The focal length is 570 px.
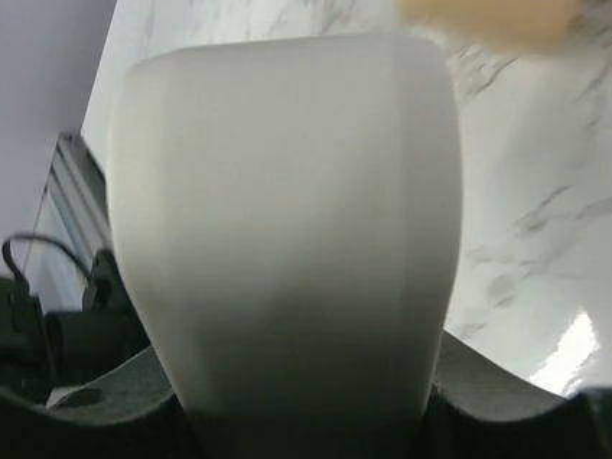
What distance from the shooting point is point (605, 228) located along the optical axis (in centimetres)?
20.0

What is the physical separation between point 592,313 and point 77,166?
561 mm

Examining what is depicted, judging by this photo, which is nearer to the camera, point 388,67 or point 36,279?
point 388,67

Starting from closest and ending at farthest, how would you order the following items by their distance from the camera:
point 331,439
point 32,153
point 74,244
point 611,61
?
1. point 331,439
2. point 611,61
3. point 74,244
4. point 32,153

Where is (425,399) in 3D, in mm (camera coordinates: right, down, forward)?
(16, 22, 75)

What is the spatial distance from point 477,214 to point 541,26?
87mm

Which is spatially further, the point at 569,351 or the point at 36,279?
the point at 36,279

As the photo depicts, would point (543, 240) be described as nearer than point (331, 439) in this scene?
No

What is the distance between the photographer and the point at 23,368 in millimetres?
391

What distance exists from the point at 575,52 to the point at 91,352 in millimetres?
383

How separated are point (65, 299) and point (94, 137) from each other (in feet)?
0.591

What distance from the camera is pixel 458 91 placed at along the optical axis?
0.251 m

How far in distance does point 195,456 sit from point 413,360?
3.5 centimetres

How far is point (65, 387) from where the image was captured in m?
0.422

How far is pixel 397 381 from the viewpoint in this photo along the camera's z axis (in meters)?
0.068

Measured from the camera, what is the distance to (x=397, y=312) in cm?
6.0

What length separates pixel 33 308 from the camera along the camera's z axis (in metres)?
0.427

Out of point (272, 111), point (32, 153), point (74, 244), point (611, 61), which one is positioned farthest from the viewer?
point (32, 153)

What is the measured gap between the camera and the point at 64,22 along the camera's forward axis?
608mm

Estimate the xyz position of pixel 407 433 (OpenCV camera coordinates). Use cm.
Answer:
(1.4, 2.8, 7.8)

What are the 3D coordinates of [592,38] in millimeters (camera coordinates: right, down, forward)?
(108, -72, 206)

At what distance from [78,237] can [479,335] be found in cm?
49.0

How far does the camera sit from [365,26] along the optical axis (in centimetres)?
29.8
